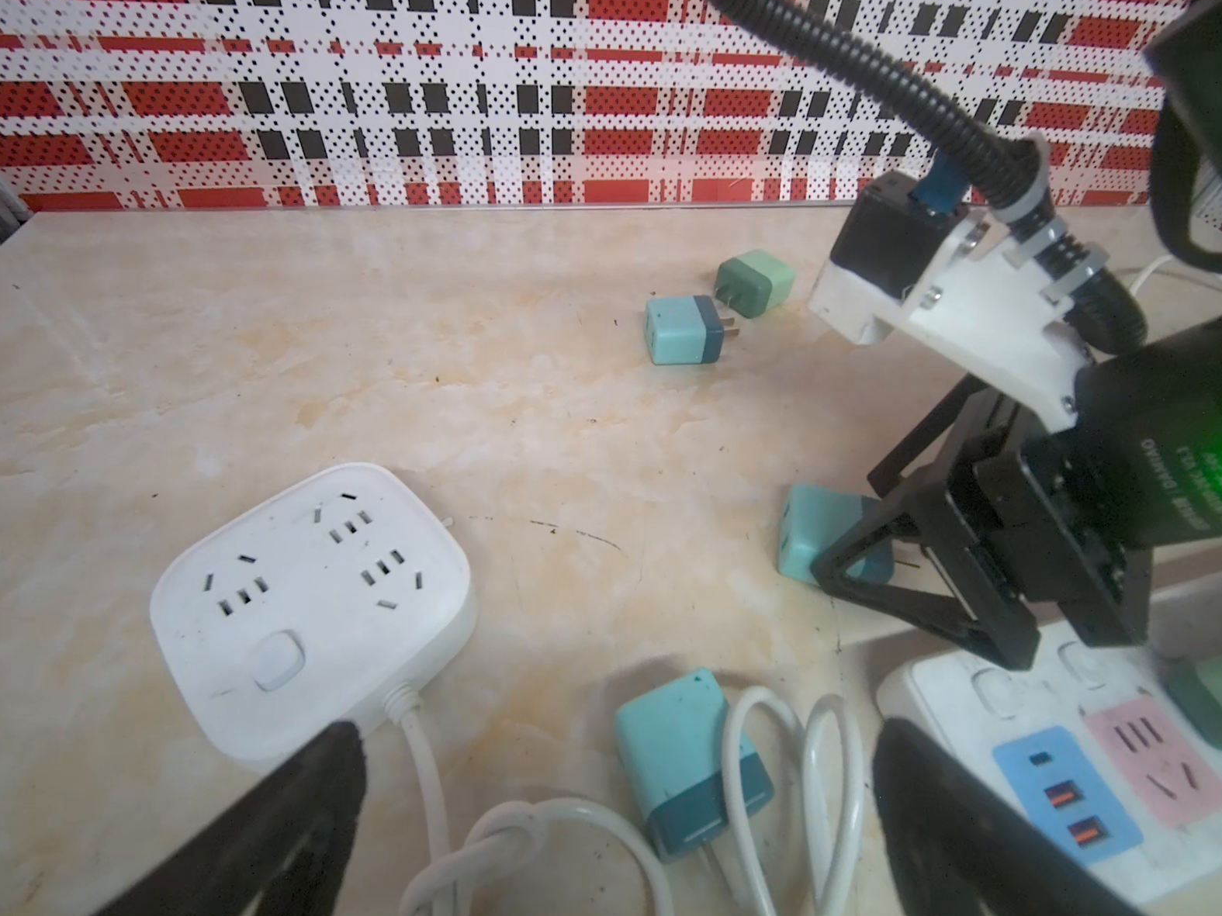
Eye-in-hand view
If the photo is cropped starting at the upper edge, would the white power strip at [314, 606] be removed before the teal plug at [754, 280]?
No.
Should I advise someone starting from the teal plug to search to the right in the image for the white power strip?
No.
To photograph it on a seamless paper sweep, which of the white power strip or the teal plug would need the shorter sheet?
The teal plug.
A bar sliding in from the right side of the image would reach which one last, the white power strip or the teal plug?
The white power strip.
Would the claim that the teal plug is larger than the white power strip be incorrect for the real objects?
Yes.
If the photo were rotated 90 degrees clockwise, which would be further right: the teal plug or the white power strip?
The teal plug.
